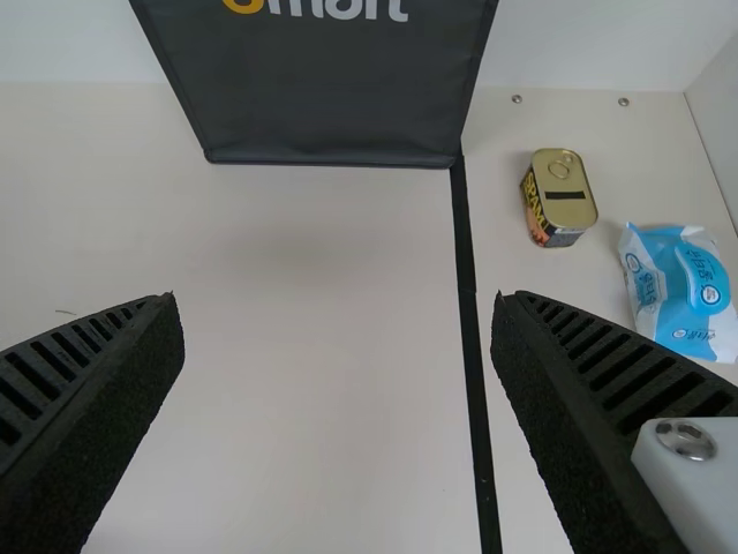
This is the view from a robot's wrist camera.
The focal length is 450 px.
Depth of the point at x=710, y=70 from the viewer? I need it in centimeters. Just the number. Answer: 56.0
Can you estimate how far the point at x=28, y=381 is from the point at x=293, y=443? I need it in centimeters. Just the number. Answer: 35.8
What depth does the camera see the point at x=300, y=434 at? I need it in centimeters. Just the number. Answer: 41.2
